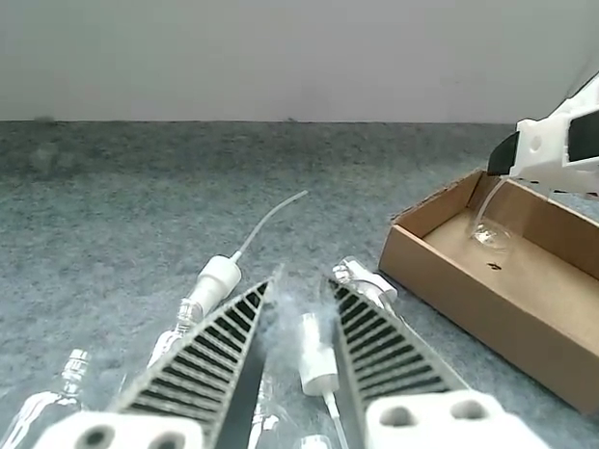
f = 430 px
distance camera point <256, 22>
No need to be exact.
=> 42 centimetres.
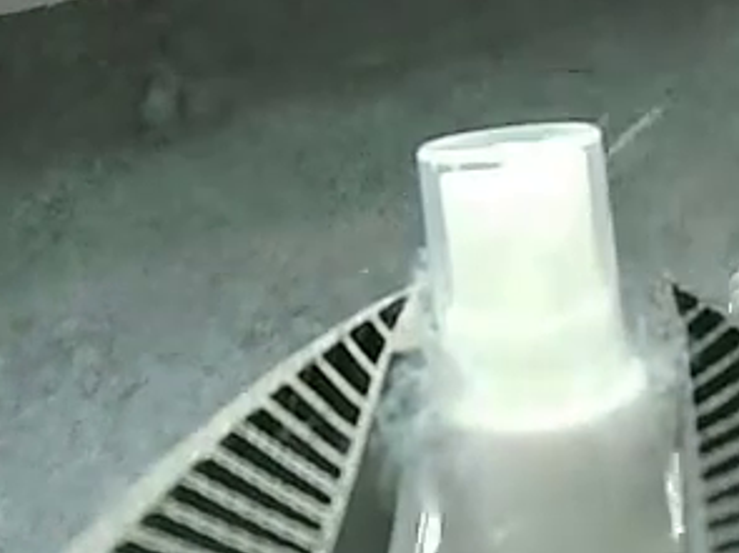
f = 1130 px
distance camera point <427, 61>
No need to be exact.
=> 50 centimetres.
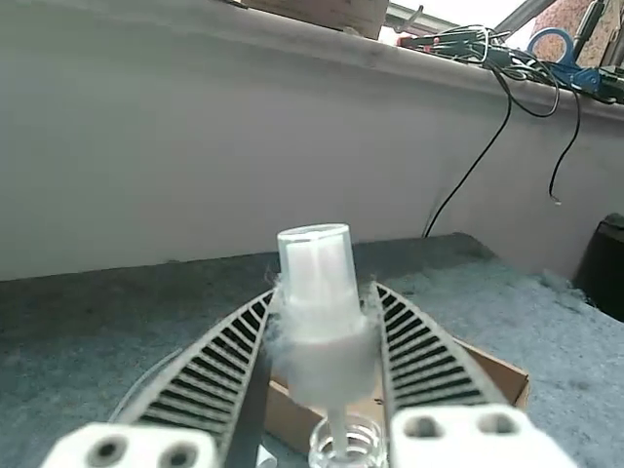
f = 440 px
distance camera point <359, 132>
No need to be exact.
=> 57 centimetres.
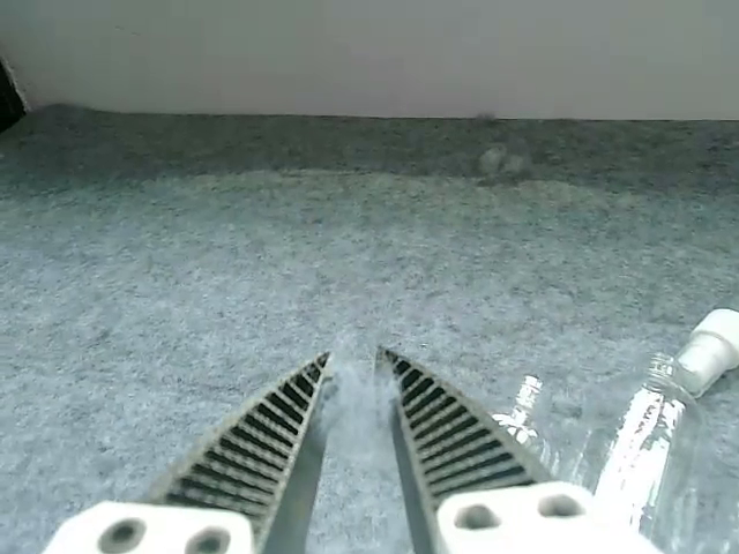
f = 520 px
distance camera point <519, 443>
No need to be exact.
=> 9 centimetres.
